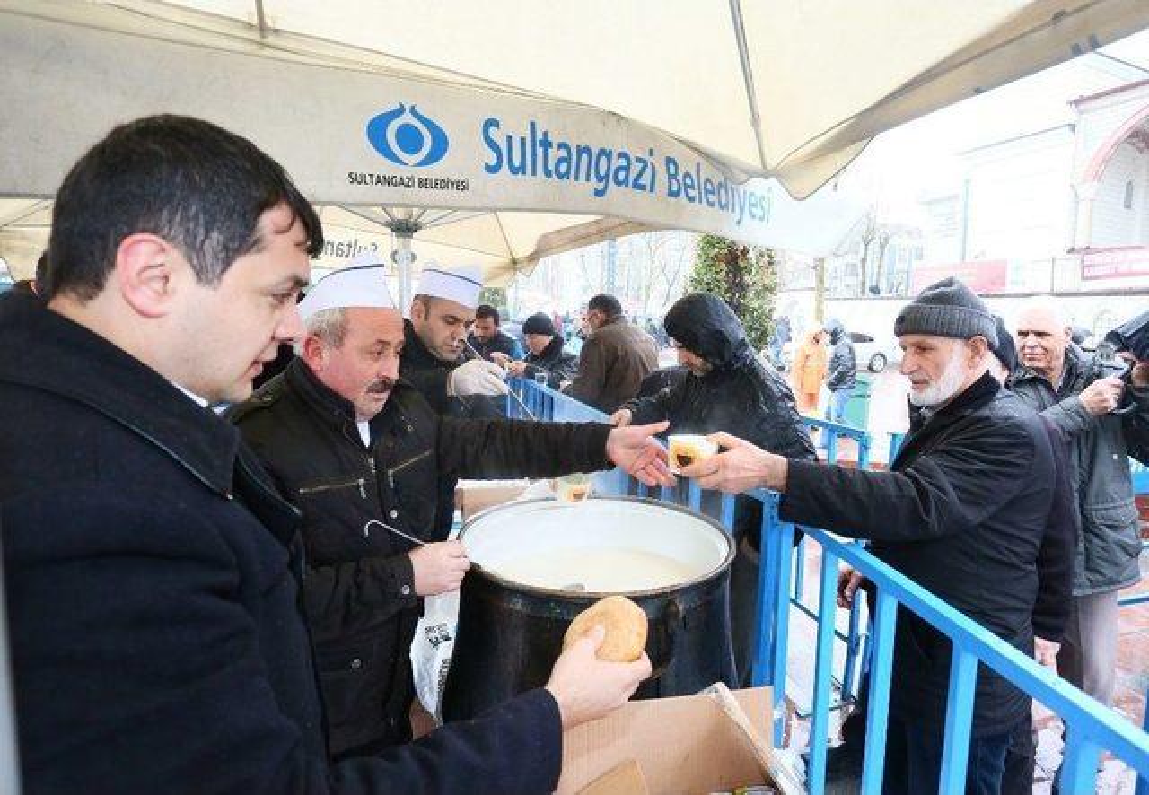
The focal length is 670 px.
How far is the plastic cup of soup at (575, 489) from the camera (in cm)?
228.1
